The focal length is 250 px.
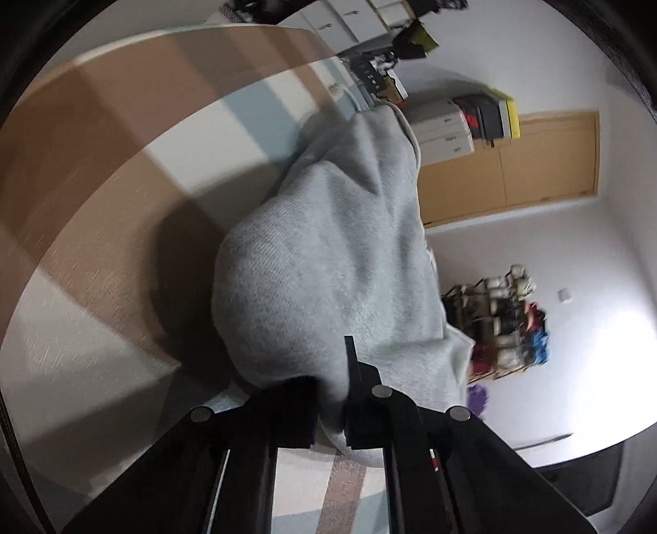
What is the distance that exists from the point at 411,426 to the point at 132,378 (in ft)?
0.308

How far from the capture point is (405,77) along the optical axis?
113.3 cm

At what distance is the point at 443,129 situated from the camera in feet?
3.331

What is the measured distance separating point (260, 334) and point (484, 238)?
2.225 meters

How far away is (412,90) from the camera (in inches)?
47.14

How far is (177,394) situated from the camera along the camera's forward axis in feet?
0.265

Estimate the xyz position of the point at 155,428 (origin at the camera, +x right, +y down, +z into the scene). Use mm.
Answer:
(-65, 54, 68)

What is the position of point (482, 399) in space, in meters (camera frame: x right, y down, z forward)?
(0.855, 0.628, 1.121)

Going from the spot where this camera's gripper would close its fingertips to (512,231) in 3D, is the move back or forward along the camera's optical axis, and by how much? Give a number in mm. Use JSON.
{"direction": "forward", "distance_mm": 1571}

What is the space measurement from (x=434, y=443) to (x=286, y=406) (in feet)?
0.162

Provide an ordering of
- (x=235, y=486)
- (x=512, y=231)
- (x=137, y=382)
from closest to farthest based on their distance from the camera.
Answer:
(x=235, y=486)
(x=137, y=382)
(x=512, y=231)

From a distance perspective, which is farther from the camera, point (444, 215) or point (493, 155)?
point (444, 215)

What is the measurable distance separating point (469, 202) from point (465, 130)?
3.306 feet

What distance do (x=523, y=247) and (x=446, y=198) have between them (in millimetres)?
771

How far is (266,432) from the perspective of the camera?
62 mm

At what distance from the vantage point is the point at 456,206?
75.46 inches

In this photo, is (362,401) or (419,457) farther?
(362,401)

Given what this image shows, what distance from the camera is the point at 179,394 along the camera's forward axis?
0.268ft

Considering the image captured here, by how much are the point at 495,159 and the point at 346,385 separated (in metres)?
2.097

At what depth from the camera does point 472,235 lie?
1900 mm

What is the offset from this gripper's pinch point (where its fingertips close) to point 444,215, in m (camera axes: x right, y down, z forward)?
(1.035, -0.662, 1.904)

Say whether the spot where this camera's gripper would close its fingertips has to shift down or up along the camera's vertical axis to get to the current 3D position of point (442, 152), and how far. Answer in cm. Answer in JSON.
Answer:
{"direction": "up", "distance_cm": 74.9}

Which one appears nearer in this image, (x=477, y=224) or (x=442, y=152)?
(x=442, y=152)

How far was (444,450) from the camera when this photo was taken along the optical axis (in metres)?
0.061

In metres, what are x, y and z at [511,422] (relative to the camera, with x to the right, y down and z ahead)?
(1.123, 0.831, 1.092)

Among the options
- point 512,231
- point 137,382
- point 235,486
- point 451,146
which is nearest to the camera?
point 235,486

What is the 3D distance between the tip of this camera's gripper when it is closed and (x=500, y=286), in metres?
1.536
